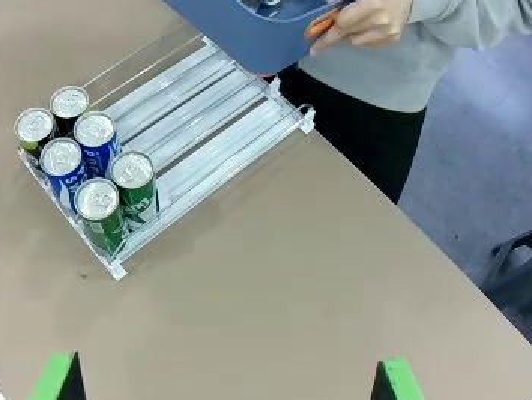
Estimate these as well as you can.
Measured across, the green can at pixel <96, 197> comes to 1.8 in.
